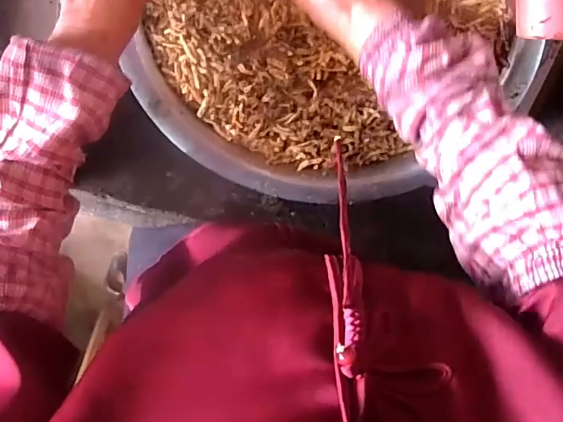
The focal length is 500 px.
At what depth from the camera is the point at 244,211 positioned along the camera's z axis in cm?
54.7

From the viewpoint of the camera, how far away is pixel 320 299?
26.2 centimetres

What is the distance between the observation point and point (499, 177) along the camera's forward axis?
29.4 cm

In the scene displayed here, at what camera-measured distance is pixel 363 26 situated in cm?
36.3

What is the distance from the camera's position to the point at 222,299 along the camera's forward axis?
0.269m

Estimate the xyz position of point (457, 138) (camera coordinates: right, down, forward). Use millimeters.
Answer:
(120, -47, 323)

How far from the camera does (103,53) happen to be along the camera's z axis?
33.0 centimetres

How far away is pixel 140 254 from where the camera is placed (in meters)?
0.523

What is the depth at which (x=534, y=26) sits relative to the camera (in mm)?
235

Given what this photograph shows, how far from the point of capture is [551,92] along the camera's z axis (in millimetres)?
556
